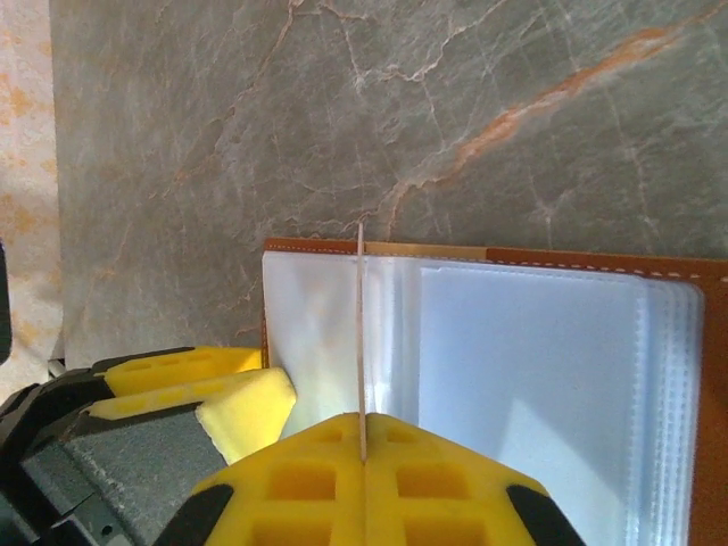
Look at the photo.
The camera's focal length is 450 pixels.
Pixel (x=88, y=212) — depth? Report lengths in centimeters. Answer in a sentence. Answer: The camera is 40.1 centimetres from pixel (x=88, y=212).
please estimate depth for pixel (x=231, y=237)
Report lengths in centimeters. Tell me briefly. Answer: Maybe 21.4 centimetres.
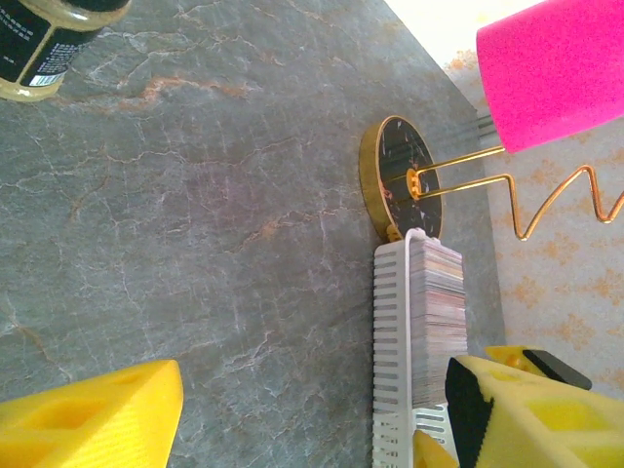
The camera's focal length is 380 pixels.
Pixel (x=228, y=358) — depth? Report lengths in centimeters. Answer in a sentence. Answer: The camera is 22.9 centimetres from pixel (x=228, y=358).
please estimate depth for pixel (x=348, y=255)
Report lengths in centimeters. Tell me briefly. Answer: Maybe 34.1 centimetres.
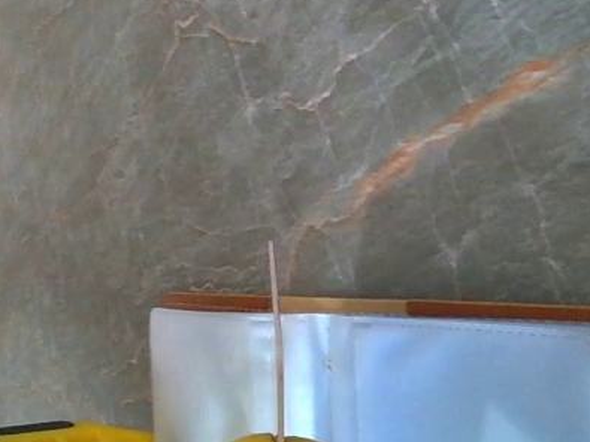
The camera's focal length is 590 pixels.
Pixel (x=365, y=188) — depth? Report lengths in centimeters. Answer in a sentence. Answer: The camera is 14.1 centimetres from pixel (x=365, y=188).
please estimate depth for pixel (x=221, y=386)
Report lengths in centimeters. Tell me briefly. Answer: Maybe 16.1 centimetres.
